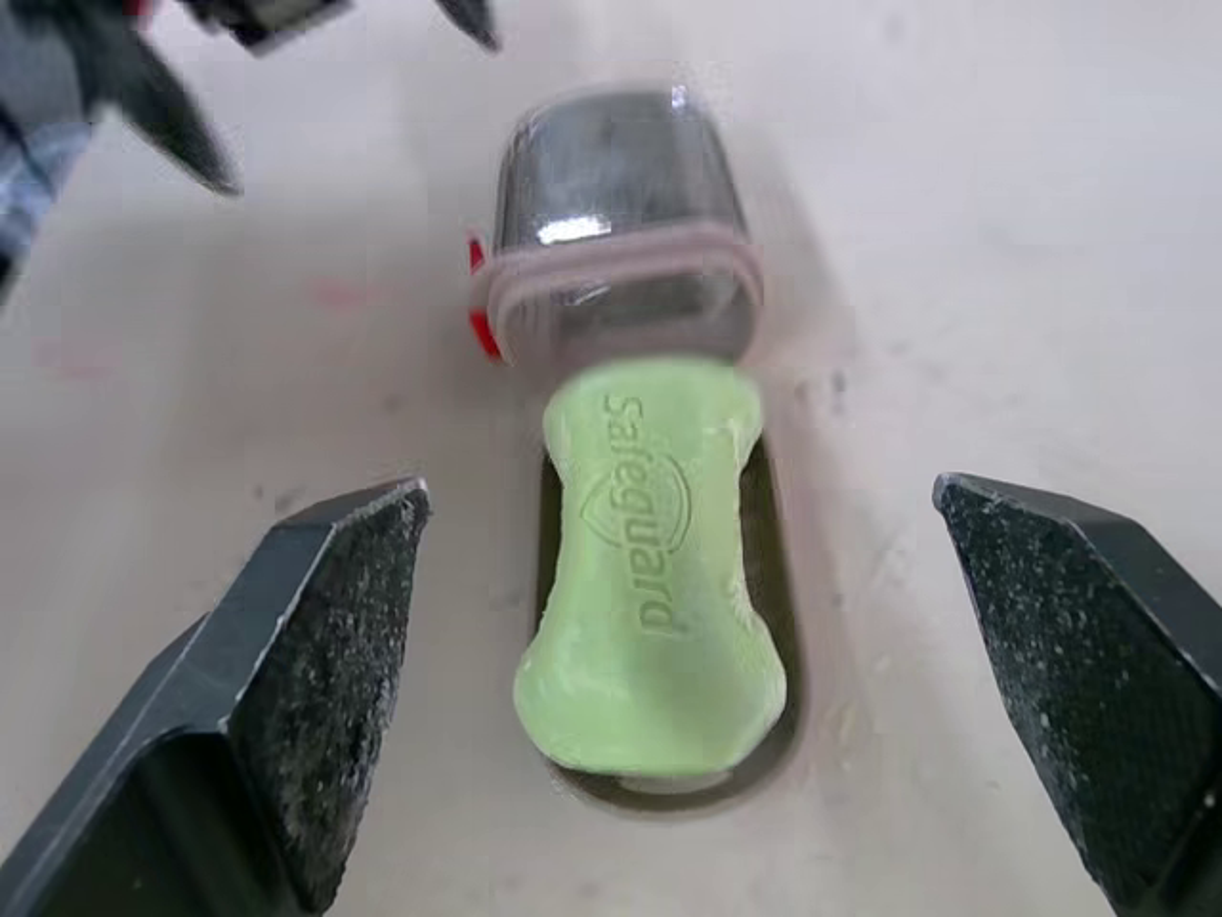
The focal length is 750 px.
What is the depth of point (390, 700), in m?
0.09
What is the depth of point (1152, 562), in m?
0.07
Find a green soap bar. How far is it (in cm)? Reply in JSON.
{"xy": [652, 673], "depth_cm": 12.8}
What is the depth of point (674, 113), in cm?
20.6
